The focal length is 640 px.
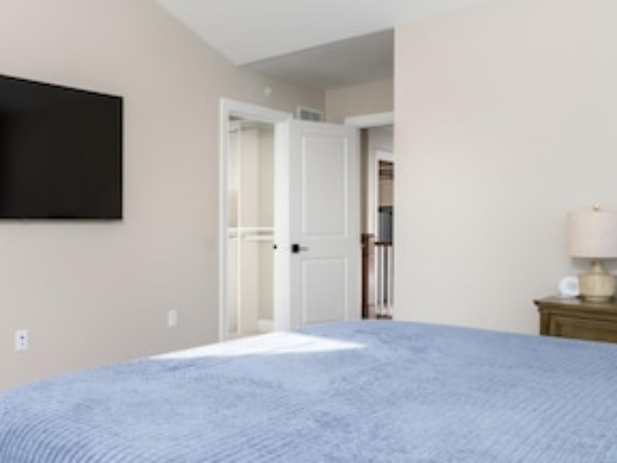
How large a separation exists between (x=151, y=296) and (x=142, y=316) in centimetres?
14

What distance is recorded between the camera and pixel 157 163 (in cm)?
419

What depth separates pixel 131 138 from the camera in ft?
13.1

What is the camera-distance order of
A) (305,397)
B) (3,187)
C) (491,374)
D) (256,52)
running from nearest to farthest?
(305,397), (491,374), (3,187), (256,52)

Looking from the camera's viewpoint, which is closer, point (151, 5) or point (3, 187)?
point (3, 187)

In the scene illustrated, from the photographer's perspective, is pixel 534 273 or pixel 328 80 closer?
pixel 534 273

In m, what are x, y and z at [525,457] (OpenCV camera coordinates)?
(0.32, 0.34, 1.07)

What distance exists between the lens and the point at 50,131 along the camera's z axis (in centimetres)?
339

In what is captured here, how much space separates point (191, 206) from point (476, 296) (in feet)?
6.21

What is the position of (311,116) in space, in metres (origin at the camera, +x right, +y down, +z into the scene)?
(-0.01, -1.03, 5.93)

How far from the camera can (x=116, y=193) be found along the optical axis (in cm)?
381

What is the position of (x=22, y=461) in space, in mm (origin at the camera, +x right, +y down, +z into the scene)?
(-484, 393, 1017)

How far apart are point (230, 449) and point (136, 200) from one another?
3.23m

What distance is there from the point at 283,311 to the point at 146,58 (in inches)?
85.3

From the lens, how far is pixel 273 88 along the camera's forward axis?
5369mm

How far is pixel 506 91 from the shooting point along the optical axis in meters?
3.90

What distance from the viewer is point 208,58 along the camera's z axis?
4649 mm

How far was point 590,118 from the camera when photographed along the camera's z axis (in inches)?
144

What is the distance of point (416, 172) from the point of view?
165 inches

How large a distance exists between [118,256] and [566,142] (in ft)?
8.41

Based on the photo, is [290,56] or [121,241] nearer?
[121,241]

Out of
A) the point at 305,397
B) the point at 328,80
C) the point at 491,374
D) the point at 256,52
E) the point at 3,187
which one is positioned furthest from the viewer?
the point at 328,80

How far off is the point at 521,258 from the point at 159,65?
250 centimetres
